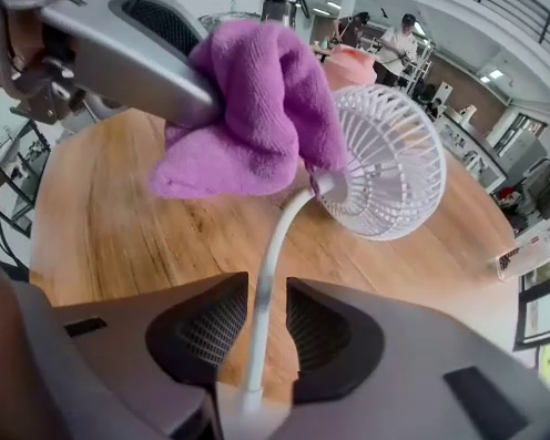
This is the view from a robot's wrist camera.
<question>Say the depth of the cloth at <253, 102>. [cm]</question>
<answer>5.3 cm, roughly.</answer>
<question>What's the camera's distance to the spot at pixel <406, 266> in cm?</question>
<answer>18.3 cm, roughly.</answer>
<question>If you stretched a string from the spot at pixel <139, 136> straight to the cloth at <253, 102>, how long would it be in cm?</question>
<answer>About 32.2 cm apart.</answer>
